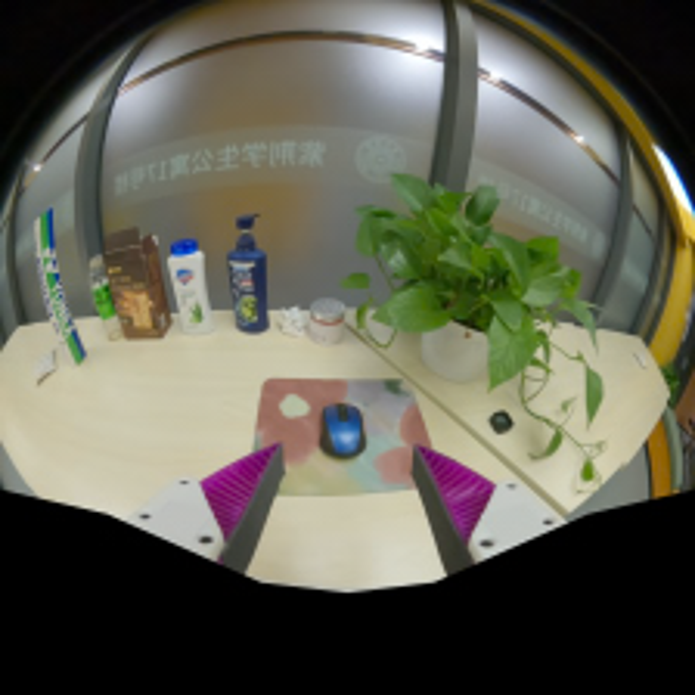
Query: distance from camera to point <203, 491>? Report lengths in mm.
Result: 90
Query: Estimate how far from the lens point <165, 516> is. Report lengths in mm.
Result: 65
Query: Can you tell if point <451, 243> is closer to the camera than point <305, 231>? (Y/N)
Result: Y
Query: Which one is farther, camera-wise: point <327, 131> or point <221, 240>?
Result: point <221, 240>
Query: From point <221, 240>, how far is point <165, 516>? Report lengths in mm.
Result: 666
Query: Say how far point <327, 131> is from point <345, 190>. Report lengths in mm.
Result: 159
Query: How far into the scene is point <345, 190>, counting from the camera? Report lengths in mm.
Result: 563
